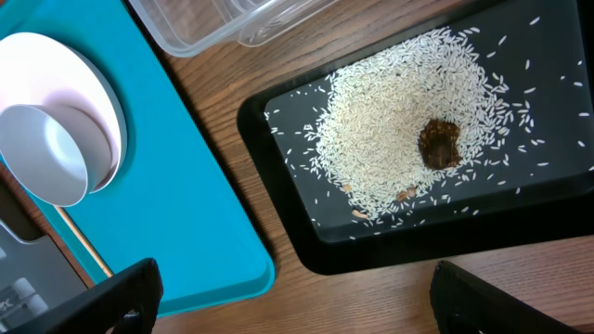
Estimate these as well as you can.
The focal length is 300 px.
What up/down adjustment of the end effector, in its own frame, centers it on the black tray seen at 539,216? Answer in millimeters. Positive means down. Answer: 74
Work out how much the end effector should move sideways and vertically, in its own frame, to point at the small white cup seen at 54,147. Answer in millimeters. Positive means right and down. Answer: -305, 64
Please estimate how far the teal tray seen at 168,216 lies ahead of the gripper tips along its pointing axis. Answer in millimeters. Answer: 247
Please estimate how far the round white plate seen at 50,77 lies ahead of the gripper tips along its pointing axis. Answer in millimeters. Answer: 281
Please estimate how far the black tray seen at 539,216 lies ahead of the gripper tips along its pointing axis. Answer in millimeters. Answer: 143
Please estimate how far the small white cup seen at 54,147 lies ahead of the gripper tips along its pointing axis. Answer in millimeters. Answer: 278
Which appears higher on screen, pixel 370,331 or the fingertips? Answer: the fingertips
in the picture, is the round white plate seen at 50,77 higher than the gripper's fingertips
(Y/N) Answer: Y
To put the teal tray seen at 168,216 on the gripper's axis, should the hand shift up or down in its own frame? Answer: down
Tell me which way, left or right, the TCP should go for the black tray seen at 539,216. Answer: right
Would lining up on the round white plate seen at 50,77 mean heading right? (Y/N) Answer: N
